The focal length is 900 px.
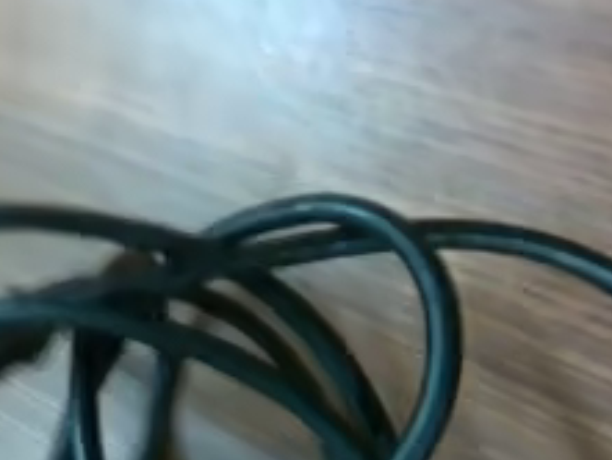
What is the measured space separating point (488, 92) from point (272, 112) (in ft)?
0.17

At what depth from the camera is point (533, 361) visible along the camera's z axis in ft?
0.68

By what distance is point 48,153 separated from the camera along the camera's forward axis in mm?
271

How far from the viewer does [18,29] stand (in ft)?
0.91

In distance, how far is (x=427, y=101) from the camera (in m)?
0.22

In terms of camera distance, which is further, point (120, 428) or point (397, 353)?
point (120, 428)

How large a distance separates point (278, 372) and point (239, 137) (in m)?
0.07

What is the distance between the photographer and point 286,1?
0.23 m

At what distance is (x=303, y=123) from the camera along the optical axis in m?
0.23

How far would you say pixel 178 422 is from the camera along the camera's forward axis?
0.25 meters

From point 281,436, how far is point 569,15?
115 millimetres

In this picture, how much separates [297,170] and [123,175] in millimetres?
55

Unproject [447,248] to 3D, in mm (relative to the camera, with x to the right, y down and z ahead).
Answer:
(30, 4, 212)

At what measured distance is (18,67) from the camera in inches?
10.89

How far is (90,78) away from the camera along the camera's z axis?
10.39 inches

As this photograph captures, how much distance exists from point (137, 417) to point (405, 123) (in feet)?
0.36

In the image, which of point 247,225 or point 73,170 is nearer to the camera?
point 247,225

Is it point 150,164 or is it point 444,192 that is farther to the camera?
point 150,164

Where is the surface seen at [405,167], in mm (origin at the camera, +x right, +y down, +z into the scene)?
(21, -14, 221)

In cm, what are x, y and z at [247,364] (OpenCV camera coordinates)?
(-1.3, 3.0, 20.1)

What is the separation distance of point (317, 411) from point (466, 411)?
0.111 feet
